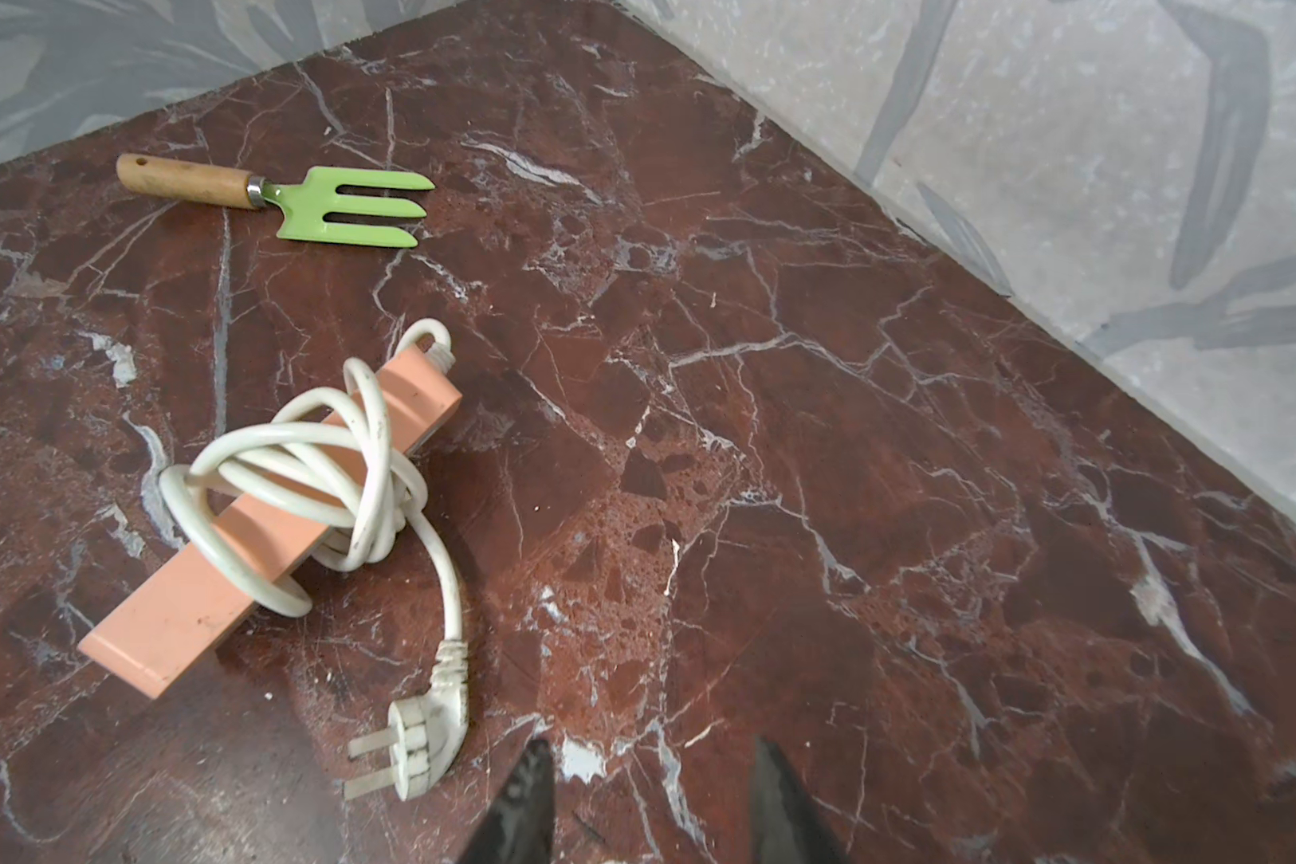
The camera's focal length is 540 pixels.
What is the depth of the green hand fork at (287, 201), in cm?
34.5
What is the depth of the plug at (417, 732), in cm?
21.9
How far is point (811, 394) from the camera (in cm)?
32.1
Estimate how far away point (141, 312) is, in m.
0.330
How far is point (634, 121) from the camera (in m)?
0.428
